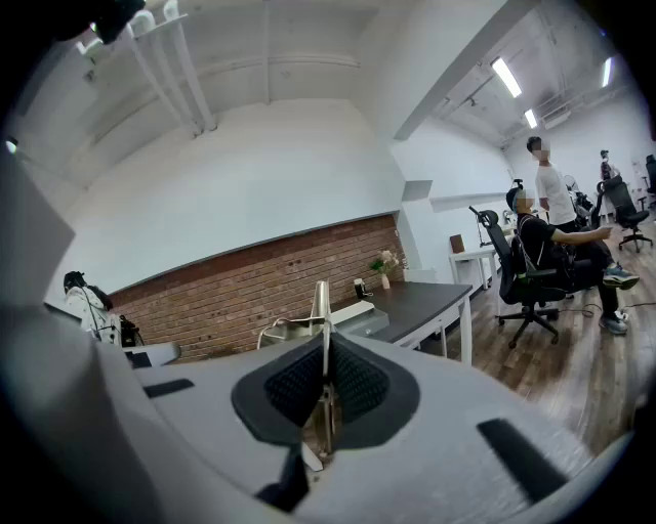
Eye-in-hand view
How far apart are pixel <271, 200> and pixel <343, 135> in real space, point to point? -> 42.2 in
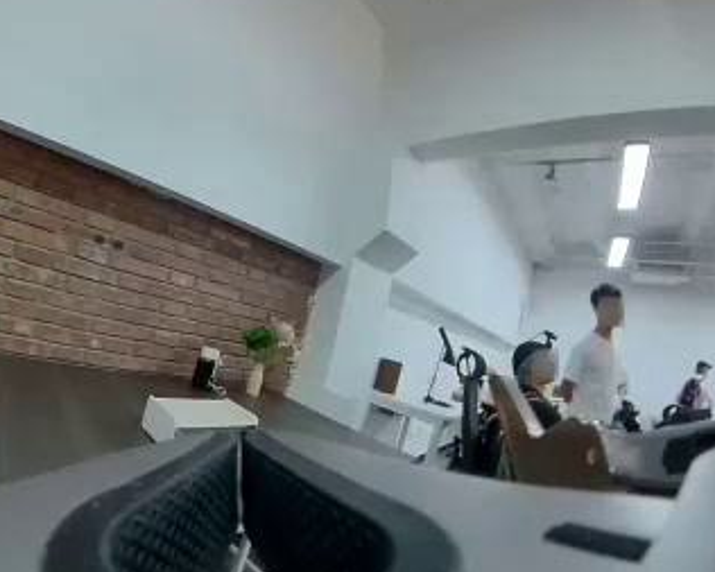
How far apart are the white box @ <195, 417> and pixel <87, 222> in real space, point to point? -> 28.9 in
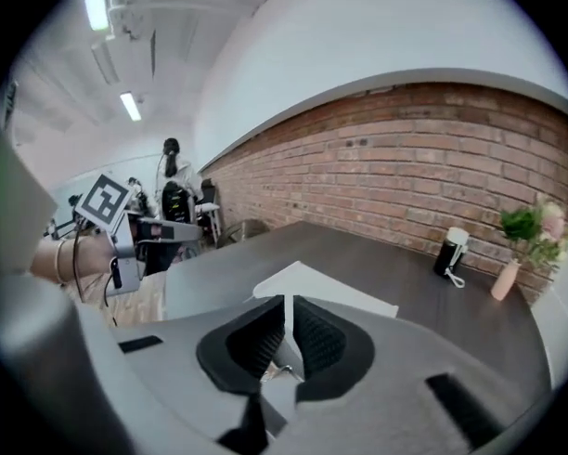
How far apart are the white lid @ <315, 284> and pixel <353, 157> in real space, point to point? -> 23.9 in
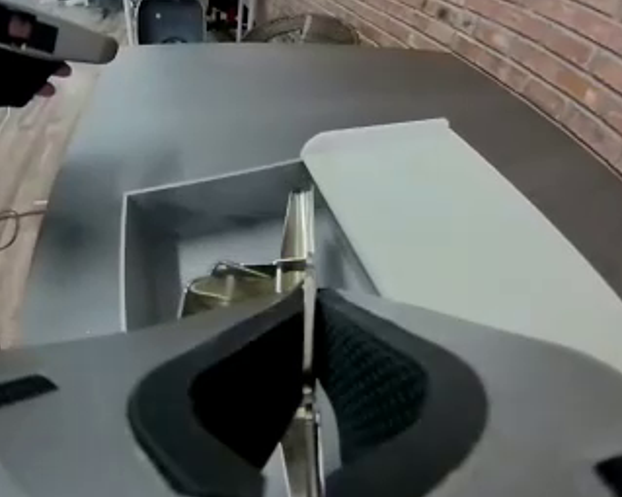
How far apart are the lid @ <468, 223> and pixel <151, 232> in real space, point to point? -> 8.8 in
